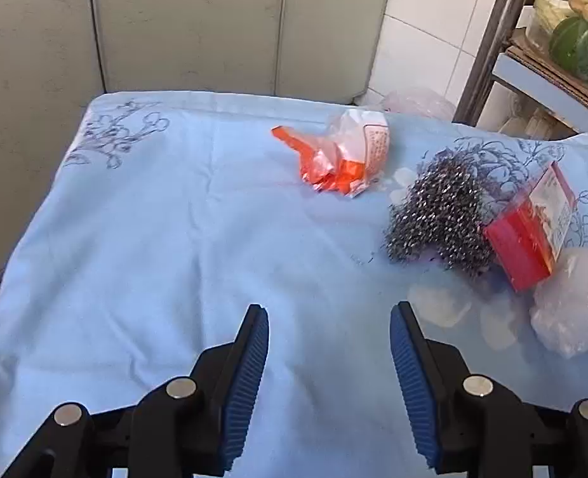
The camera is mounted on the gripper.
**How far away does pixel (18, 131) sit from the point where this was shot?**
Roughly 0.508m.

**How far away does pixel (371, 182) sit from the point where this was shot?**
Roughly 0.265m.

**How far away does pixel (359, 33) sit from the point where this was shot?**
Roughly 0.934m.

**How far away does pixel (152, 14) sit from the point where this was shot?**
Roughly 0.548m.

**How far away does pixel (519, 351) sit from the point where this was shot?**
Roughly 0.191m.

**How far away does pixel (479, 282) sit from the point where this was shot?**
Roughly 0.221m.

